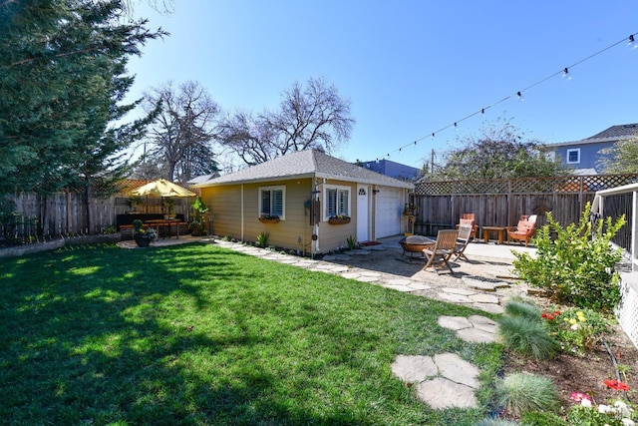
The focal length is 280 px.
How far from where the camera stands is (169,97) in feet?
72.6

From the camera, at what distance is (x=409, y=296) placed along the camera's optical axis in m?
4.26

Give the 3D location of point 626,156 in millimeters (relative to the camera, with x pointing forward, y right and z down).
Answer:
(14141, 15359, -2838)

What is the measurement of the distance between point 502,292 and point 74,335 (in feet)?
19.1

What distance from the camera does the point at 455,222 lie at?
11.2m

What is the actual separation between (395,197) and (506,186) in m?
3.91

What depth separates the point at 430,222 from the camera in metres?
11.8

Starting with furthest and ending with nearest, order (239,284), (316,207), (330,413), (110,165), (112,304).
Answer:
(110,165) → (316,207) → (239,284) → (112,304) → (330,413)

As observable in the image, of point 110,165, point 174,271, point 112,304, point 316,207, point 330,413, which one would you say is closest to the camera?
point 330,413

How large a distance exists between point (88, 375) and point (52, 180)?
348 inches

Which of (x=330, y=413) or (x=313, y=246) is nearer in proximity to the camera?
(x=330, y=413)

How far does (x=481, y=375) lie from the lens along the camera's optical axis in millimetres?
2297

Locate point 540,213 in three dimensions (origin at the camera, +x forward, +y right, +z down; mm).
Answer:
(9633, 7546, 34)

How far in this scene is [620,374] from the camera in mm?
2355

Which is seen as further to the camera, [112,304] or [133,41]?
[112,304]

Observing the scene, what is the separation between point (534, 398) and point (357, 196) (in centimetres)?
749

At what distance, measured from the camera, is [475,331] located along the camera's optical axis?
314 cm

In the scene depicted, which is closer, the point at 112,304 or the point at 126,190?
the point at 112,304

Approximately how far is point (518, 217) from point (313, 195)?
7638 mm

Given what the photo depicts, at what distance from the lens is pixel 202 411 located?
1.88 meters

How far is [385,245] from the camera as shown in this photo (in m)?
9.25

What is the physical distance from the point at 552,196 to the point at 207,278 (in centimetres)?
1080

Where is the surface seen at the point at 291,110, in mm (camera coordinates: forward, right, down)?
(23625, -2287, -8568)
